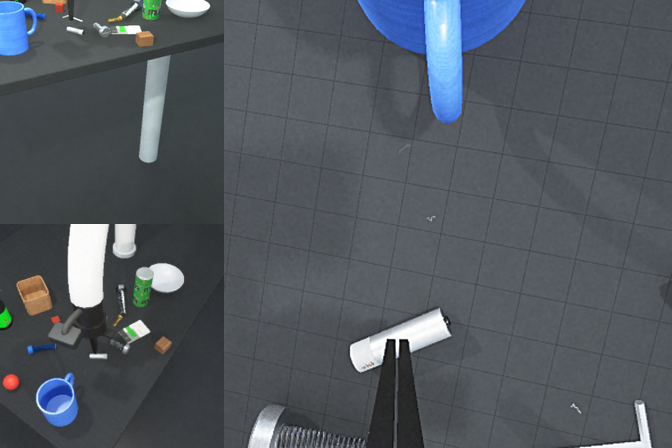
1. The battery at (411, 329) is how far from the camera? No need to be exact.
8 inches
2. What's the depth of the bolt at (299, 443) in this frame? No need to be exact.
8 inches
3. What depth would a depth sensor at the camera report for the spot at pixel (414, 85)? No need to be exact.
8 inches
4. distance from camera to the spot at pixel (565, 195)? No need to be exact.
8 inches
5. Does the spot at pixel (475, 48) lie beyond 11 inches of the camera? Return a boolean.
false
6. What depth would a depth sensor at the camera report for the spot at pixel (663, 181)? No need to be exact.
8 inches
